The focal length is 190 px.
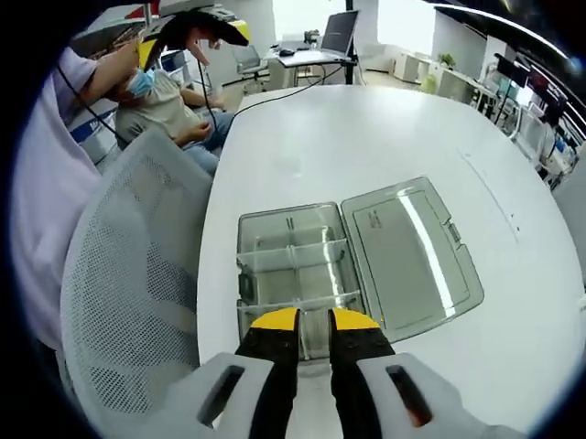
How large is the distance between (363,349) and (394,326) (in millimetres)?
105

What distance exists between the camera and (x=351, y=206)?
226 millimetres

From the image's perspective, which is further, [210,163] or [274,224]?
[210,163]

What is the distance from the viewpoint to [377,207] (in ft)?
0.712

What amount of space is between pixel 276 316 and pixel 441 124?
2.199 feet

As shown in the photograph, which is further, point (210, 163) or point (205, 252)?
point (210, 163)

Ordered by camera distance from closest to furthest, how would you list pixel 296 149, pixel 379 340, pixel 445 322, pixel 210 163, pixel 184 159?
pixel 379 340 → pixel 445 322 → pixel 184 159 → pixel 296 149 → pixel 210 163

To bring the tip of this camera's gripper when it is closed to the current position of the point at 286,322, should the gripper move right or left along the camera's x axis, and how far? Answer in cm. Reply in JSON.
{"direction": "left", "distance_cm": 2.2}

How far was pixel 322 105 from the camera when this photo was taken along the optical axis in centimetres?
48.6

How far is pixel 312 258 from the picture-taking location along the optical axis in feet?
0.696

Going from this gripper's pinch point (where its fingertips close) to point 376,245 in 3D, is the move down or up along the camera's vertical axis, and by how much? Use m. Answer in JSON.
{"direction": "up", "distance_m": 0.032}

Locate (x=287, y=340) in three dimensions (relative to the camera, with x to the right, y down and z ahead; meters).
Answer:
(-0.009, 0.052, 0.074)

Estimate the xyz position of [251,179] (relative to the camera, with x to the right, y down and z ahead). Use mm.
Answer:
(-98, -77, 320)

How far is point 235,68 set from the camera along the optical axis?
306.6 centimetres

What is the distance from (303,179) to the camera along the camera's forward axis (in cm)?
31.2

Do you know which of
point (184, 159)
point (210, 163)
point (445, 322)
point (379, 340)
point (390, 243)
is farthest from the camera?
point (210, 163)

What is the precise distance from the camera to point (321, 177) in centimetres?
31.2

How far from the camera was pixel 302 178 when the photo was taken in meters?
0.313

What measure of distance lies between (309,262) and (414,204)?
13.9cm

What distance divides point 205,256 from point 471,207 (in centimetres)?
45.8

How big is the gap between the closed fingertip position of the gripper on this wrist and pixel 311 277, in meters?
0.094

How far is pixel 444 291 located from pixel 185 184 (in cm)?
38.6

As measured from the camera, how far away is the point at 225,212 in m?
0.283

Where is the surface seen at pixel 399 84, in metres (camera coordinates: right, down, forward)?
(1.954, -2.974, 2.985)

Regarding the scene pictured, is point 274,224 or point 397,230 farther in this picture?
point 274,224

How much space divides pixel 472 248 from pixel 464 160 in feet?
0.867

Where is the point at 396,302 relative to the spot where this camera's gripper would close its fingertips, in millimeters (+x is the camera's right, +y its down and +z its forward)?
(70, 18, 29)
